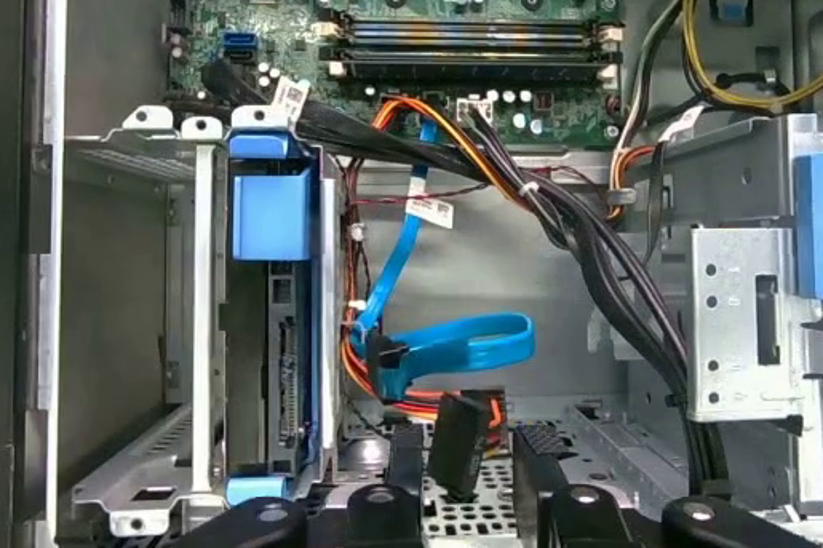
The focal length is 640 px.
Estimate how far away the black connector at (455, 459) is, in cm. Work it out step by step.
True size ≈ 2.8 cm
Edge pixels: (448, 497), (467, 396)
Size in the image = sqrt((467 - 448)^2 + (497 - 396)^2) = 103 px
Distance from the camera = focal length * true size / size in the image = 640 * 2.8 / 103 = 17.4 cm
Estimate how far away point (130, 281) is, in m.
0.29
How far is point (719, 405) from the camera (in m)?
0.20
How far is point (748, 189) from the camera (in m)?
0.23
